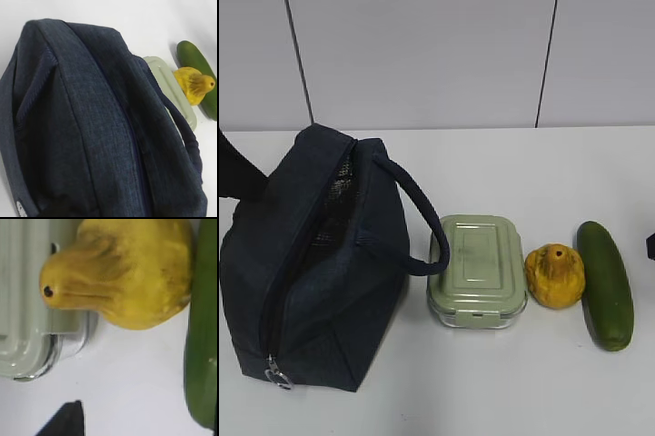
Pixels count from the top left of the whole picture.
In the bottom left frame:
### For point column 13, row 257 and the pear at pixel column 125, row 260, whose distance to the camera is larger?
point column 13, row 257

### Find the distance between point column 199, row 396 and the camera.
8.1 inches

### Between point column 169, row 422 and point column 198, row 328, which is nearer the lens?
point column 198, row 328

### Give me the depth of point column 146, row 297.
8.3 inches

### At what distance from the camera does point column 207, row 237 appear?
7.9 inches

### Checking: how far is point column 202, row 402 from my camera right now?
8.1 inches

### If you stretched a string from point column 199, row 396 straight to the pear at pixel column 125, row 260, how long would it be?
3.0 inches

